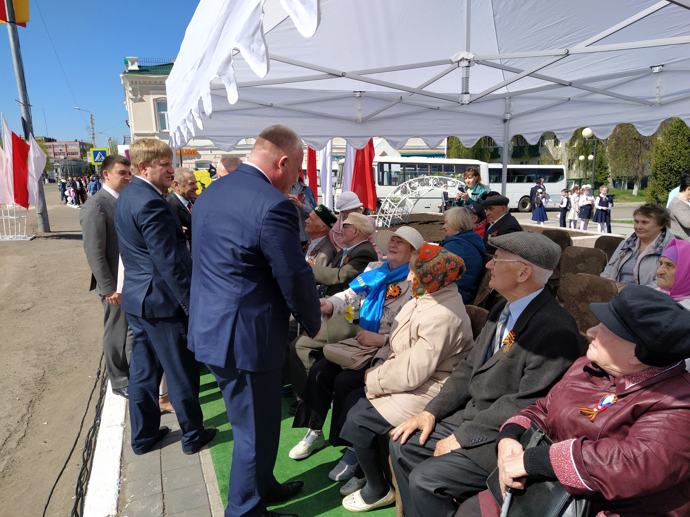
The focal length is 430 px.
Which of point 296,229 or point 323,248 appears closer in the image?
point 296,229

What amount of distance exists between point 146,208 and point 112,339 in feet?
5.69

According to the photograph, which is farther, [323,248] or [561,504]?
[323,248]

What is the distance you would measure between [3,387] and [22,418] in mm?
851

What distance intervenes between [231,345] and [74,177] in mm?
59655

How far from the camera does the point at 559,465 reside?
1.45 metres

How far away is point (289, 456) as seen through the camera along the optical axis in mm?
2965

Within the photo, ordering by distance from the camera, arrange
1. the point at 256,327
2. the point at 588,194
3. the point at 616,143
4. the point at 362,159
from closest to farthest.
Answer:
the point at 256,327, the point at 362,159, the point at 588,194, the point at 616,143

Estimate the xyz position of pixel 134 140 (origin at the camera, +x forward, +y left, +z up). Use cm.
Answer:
(297, 144, 81)

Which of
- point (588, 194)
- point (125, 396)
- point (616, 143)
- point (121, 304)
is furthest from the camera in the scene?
point (616, 143)

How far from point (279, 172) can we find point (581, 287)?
7.82ft

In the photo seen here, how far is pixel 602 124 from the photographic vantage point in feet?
19.8

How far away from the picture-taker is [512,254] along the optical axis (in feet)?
6.82

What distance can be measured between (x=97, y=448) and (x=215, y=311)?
6.54 feet

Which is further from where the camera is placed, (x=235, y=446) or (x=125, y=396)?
(x=125, y=396)

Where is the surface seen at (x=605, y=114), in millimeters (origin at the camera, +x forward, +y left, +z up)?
(5984, -3599, 1992)

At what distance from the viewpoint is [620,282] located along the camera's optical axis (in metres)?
4.11

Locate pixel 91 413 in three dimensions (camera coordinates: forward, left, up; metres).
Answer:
(4.00, 2.35, -1.43)

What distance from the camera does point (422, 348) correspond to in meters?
2.26

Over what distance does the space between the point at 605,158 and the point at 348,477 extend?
43475 millimetres

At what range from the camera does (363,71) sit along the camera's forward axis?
15.2 ft

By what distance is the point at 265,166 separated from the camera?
6.63 feet

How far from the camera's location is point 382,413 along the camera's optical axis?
7.54ft
